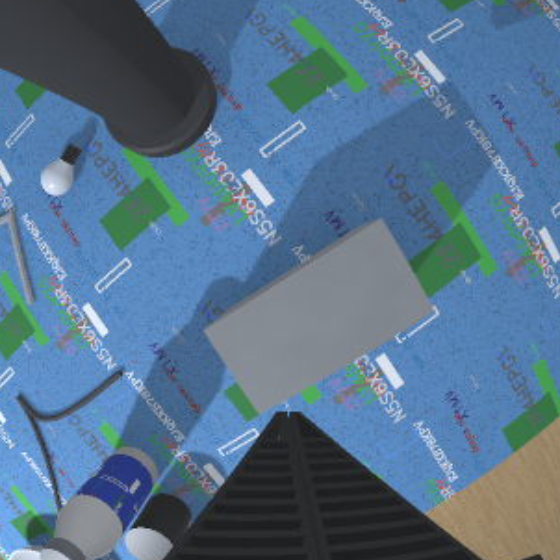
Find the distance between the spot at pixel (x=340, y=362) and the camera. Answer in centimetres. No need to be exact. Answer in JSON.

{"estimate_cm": 22}

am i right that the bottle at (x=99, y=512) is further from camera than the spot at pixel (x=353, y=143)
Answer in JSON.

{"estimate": false}

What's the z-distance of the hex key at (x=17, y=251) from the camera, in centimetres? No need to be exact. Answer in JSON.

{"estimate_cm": 30}

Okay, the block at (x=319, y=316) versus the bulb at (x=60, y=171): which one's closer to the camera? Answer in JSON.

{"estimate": "block"}

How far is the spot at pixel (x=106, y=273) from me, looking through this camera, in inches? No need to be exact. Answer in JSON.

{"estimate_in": 12}

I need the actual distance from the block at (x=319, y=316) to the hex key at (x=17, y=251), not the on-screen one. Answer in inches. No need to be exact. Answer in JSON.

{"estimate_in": 11}

